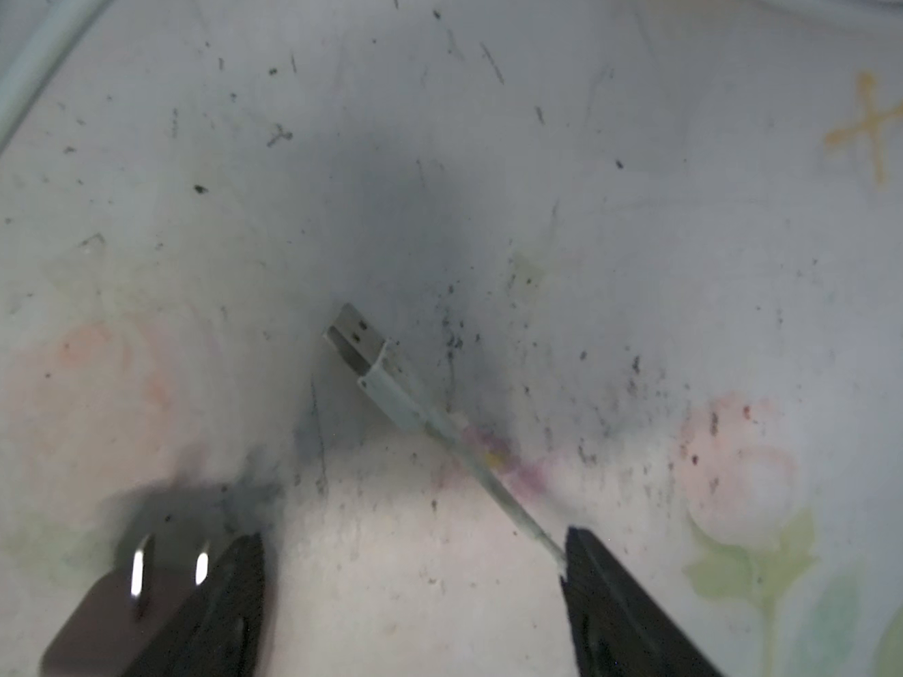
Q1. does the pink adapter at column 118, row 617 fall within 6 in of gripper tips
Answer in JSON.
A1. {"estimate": true}

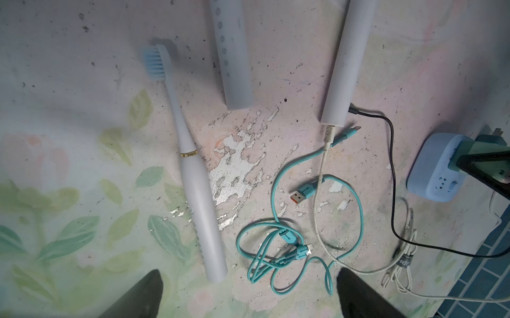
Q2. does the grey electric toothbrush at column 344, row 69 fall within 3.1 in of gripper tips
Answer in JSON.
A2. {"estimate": false}

